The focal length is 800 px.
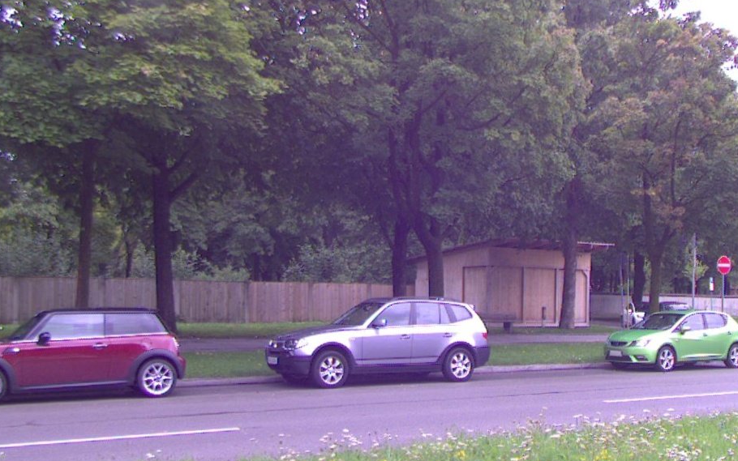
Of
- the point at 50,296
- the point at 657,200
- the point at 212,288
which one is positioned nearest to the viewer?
the point at 657,200

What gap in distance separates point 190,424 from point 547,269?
97.0ft

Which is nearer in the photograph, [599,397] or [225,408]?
[225,408]

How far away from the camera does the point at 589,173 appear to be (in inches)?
1154

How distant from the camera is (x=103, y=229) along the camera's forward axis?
59901 mm

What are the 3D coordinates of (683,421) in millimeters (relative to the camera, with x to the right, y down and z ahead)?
(2937, 1717, 7175)

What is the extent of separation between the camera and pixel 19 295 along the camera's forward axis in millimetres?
32053

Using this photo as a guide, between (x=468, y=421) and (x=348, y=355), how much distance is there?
5.58 meters

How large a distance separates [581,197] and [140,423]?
25.1 m

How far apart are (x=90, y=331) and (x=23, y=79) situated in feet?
13.7

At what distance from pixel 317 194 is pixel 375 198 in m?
2.05

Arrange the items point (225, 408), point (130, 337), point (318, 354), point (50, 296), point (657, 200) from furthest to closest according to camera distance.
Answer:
point (50, 296), point (657, 200), point (318, 354), point (130, 337), point (225, 408)

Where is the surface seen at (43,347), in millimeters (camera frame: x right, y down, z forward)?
(-4907, 1732, 12385)

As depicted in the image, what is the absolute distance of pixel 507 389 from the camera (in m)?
12.7

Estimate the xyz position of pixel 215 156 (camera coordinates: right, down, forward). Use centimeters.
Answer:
(-461, -212, 2488)

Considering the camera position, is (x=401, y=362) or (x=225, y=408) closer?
(x=225, y=408)

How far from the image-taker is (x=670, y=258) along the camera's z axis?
186 ft

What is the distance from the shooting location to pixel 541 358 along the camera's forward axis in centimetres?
1902

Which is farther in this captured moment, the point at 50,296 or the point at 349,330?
the point at 50,296

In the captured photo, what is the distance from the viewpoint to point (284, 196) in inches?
1157

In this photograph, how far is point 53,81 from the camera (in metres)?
13.8

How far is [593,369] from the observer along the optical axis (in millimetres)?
16834

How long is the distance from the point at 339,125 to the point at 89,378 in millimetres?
11983
